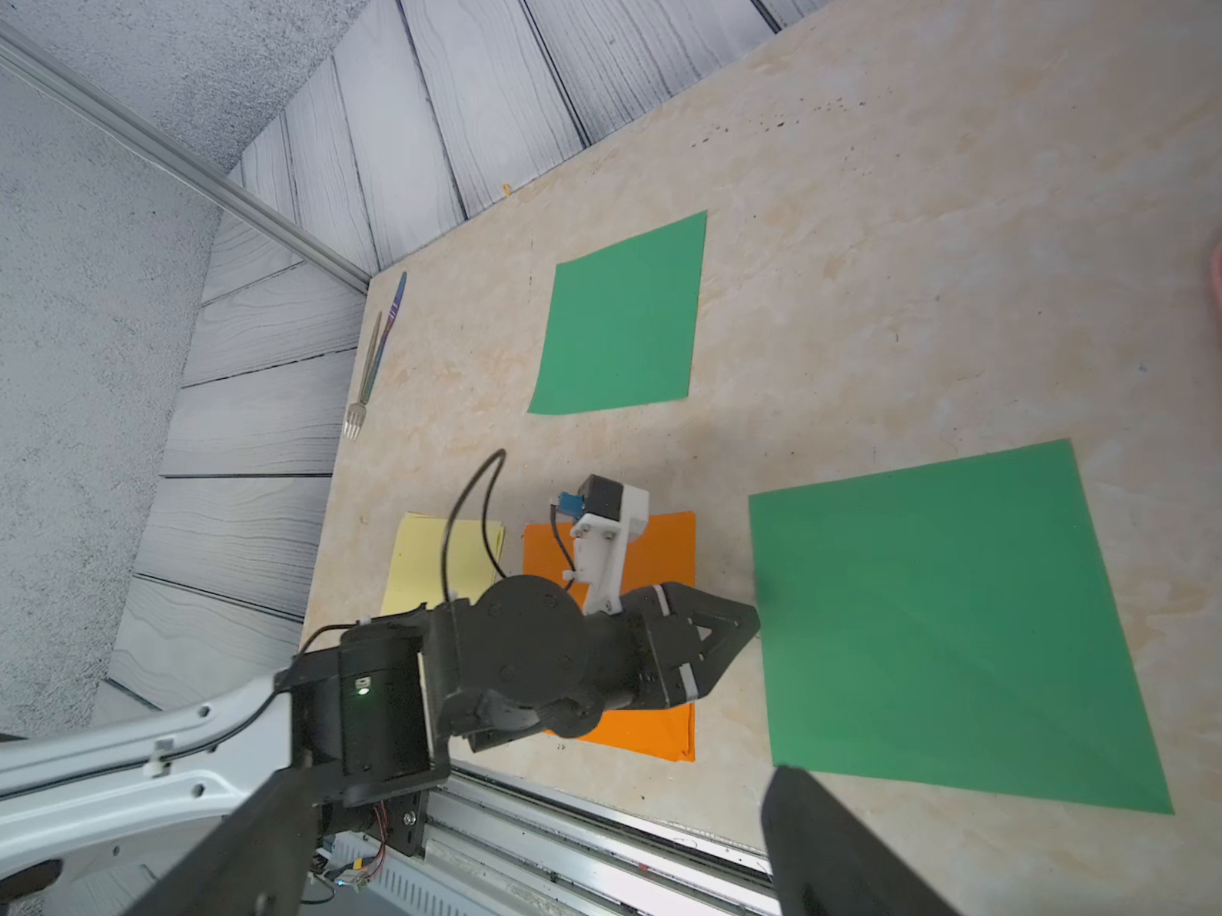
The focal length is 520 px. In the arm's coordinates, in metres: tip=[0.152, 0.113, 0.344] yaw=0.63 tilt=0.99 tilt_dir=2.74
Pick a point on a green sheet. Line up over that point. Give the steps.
Green sheet: pixel (948, 658)
Spot straight below the gripper: (855, 703)
Error right in the image: about 0.055 m
Error up in the image: about 0.027 m
Image right, in the arm's axes = (cos(yaw), sin(yaw)) = (cos(0.63), sin(0.63)) = (0.808, 0.589)
Image up, in the arm's axes = (-sin(yaw), cos(yaw)) = (-0.589, 0.808)
Move = error right * image right + error up * image up = 0.055 * (0.808, 0.589) + 0.027 * (-0.589, 0.808) = (0.029, 0.054) m
New position = tip + move = (0.152, 0.113) + (0.029, 0.054) = (0.181, 0.167) m
Length of the move = sqrt(0.029^2 + 0.054^2) = 0.061 m
Already lined up (within 0.02 m)? 0.061 >= 0.02, so no
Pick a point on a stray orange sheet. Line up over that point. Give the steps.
Stray orange sheet: pixel (662, 555)
Spot straight below the gripper: (855, 703)
Error right in the image: about -0.130 m
Error up in the image: about 0.106 m
Image right, in the arm's axes = (cos(yaw), sin(yaw)) = (cos(0.63), sin(0.63)) = (0.808, 0.589)
Image up, in the arm's axes = (-sin(yaw), cos(yaw)) = (-0.589, 0.808)
Move = error right * image right + error up * image up = -0.130 * (0.808, 0.589) + 0.106 * (-0.589, 0.808) = (-0.167, 0.009) m
New position = tip + move = (0.152, 0.113) + (-0.167, 0.009) = (-0.015, 0.122) m
Length of the move = sqrt((-0.167)^2 + 0.009^2) = 0.167 m
Already lined up (within 0.02 m)? 0.167 >= 0.02, so no
